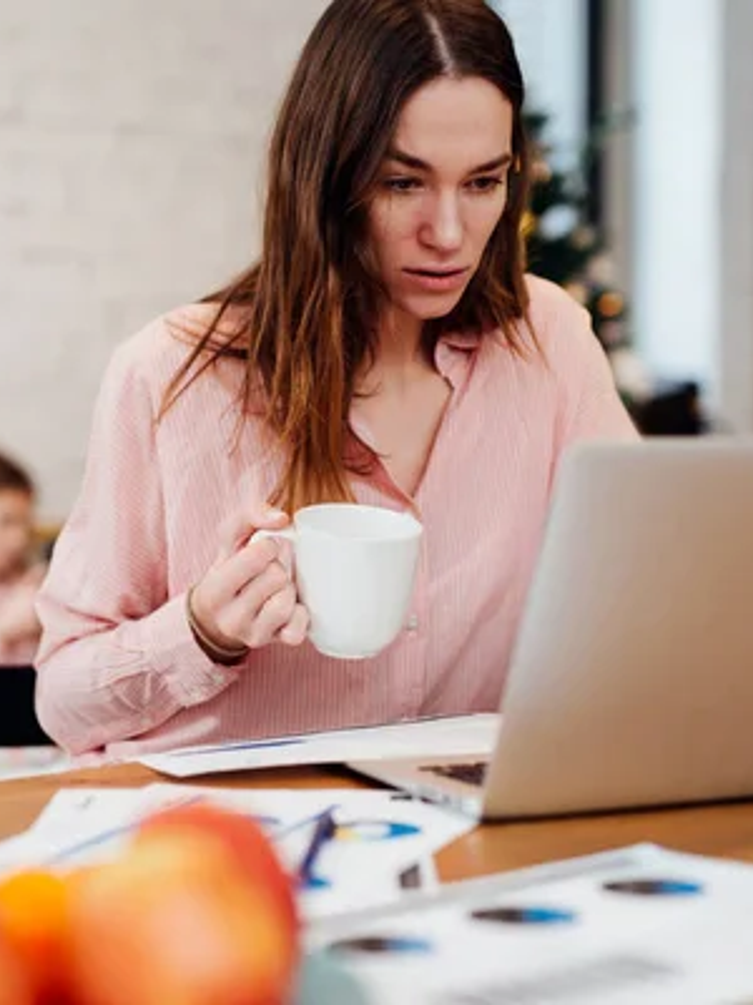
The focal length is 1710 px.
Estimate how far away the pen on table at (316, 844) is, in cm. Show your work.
Edge pixels: (331, 809), (301, 888)
Physical size: about 4.3 cm
Apparent size = sqrt((331 - 301)^2 + (888 - 809)^2) = 85 px
Depth = focal length * physical size / apparent size = 1710 * 4.3 / 85 = 86.5 cm
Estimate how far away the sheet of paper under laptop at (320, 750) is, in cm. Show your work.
Edge pixels: (144, 766), (498, 732)
Physical size: about 22.7 cm
Apparent size = sqrt((498 - 144)^2 + (766 - 732)^2) = 356 px
Depth = focal length * physical size / apparent size = 1710 * 22.7 / 356 = 109.0 cm
